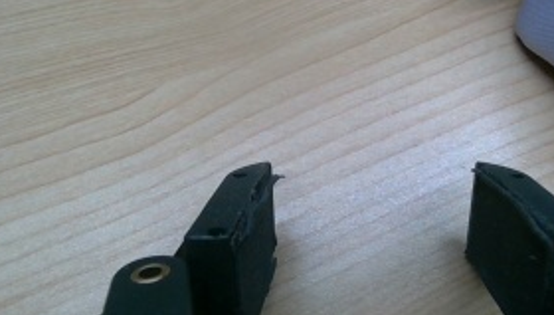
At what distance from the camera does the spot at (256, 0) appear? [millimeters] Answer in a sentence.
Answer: From where the picture was taken, the spot at (256, 0) is about 164mm away.
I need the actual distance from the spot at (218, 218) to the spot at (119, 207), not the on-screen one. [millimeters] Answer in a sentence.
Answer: Measured point to point, the spot at (218, 218) and the spot at (119, 207) are 59mm apart.
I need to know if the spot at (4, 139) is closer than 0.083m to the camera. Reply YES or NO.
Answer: NO
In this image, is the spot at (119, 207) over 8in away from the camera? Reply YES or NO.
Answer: NO
